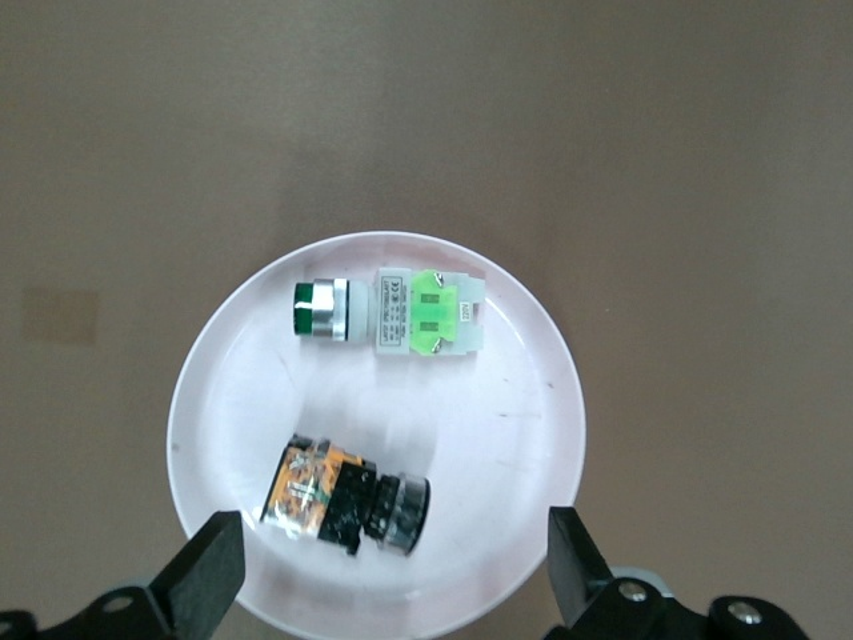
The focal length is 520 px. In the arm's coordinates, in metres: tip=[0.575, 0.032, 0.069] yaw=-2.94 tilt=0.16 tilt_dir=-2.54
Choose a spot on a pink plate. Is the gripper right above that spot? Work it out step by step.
Pink plate: pixel (533, 400)
Spot straight below the gripper: (383, 453)
Offset right in the picture ≈ 0.075 m
Offset up in the picture ≈ 0.021 m
Picture right, in the arm's axes = (cos(yaw), sin(yaw)) = (cos(-2.94), sin(-2.94)) = (-0.980, -0.200)
Picture up, in the arm's axes = (-sin(yaw), cos(yaw)) = (0.200, -0.980)
Move = offset right · picture right + offset up · picture up = 0.075 · (-0.980, -0.200) + 0.021 · (0.200, -0.980) = (-0.069, -0.036) m
New position = tip + move = (0.575, 0.032) + (-0.069, -0.036) = (0.506, -0.004) m
Distance to move = √((-0.069)² + (-0.036)²) = 0.078 m
Lined up (within 0.02 m)? 0.078 ≥ 0.02, so no
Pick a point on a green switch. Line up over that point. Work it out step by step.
Green switch: pixel (387, 315)
Spot straight below the gripper: (383, 453)
Offset right in the picture ≈ 0.001 m
Offset up in the picture ≈ 0.065 m
Picture right, in the arm's axes = (cos(yaw), sin(yaw)) = (cos(-2.94), sin(-2.94)) = (-0.980, -0.200)
Picture up, in the arm's axes = (-sin(yaw), cos(yaw)) = (0.200, -0.980)
Move = offset right · picture right + offset up · picture up = 0.001 · (-0.980, -0.200) + 0.065 · (0.200, -0.980) = (0.012, -0.064) m
New position = tip + move = (0.575, 0.032) + (0.012, -0.064) = (0.587, -0.032) m
Distance to move = √(0.012² + (-0.064)²) = 0.065 m
Lined up to begin with (within 0.02 m)? 0.065 ≥ 0.02, so no
